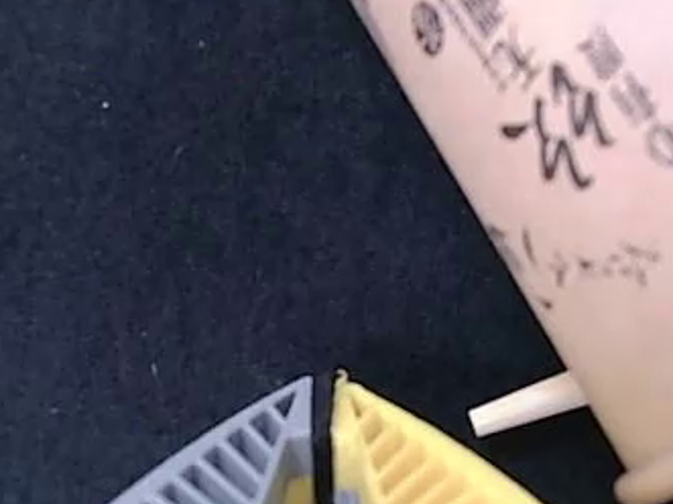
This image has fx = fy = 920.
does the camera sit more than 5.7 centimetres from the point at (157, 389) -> yes
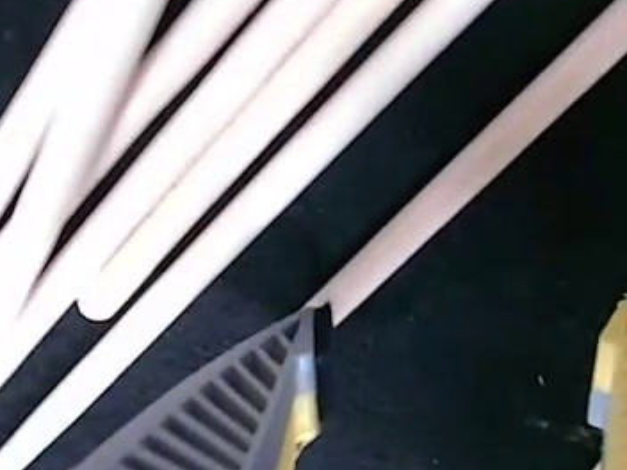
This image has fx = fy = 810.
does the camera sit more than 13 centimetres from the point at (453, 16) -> no
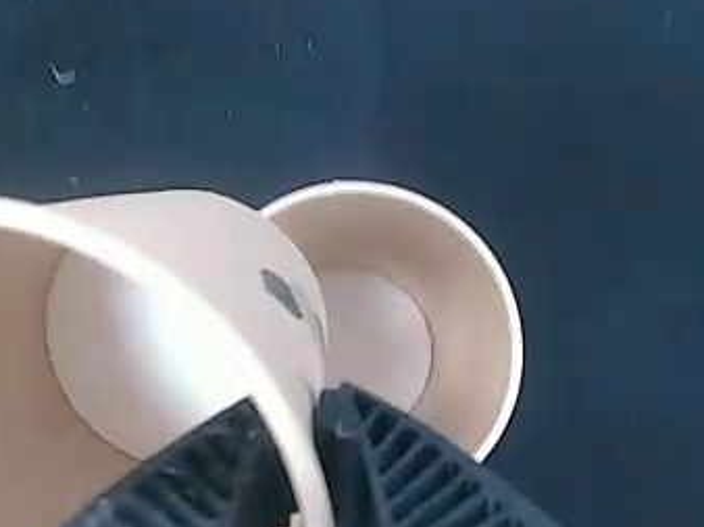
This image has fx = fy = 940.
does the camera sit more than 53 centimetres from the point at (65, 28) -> no
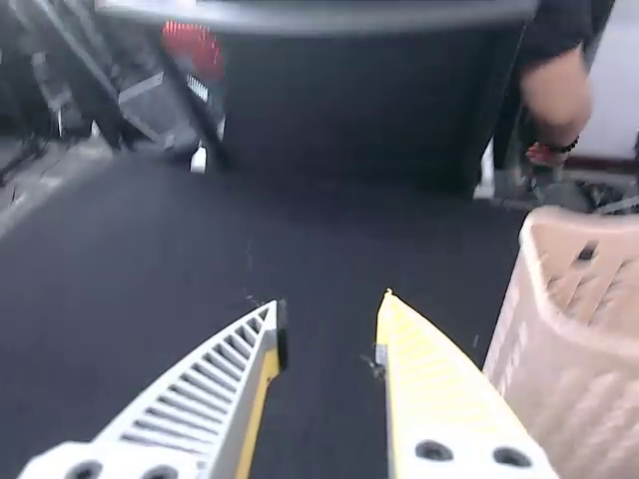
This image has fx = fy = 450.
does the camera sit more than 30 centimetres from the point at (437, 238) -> yes
